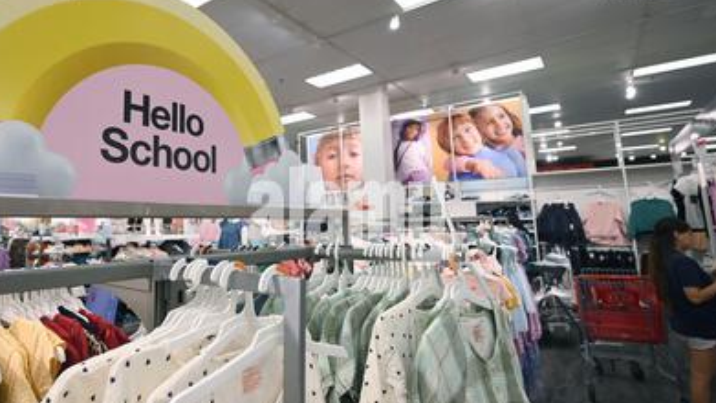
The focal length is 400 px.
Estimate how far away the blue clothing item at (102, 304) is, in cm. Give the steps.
Endpoints: (105, 285), (105, 320)
Real span ≈ 17.3 cm
Apparent span = 320 - 285 = 35 px
Depth = focal length × real span / apparent span = 400 × 17.3 / 35 = 197.7 cm
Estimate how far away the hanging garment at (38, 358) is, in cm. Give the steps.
Endpoints: (15, 318), (45, 394)
Real span ≈ 17.5 cm
Apparent span = √((45 - 15)² + (394 - 318)²) = 82 px
Depth = focal length × real span / apparent span = 400 × 17.5 / 82 = 85.4 cm
